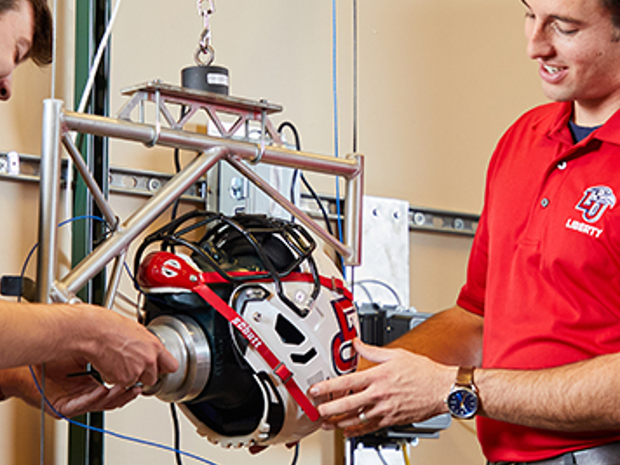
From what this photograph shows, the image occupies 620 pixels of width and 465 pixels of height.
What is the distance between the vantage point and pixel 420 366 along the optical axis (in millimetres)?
2078

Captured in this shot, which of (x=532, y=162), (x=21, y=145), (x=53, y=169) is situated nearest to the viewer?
(x=53, y=169)

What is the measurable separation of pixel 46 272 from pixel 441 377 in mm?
609

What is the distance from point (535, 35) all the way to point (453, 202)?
1.41m

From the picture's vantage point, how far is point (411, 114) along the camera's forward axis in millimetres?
3507

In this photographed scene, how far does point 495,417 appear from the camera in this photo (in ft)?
6.67

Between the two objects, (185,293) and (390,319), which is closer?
(185,293)

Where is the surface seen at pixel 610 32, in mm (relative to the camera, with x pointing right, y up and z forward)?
(469, 313, 2151)

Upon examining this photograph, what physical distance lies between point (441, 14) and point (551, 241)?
1594 mm

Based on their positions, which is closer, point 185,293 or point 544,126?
point 185,293

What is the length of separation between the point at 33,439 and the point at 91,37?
2.77ft

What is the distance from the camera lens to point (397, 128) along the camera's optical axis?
3475mm

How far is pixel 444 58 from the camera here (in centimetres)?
358

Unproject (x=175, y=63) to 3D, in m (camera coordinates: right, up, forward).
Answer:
(-0.30, 0.38, 3.05)

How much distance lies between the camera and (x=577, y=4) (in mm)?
2153

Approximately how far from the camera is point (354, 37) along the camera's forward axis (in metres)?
3.40

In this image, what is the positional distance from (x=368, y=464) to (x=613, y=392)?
142 cm

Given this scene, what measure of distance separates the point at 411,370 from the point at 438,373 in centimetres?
4

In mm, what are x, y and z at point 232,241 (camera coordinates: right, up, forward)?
(-113, -13, 1994)

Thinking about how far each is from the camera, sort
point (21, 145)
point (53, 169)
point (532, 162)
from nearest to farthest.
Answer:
point (53, 169), point (532, 162), point (21, 145)

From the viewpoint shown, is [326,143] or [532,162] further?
[326,143]

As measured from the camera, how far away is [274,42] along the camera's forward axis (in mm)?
3251

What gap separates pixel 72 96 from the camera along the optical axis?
2893 millimetres
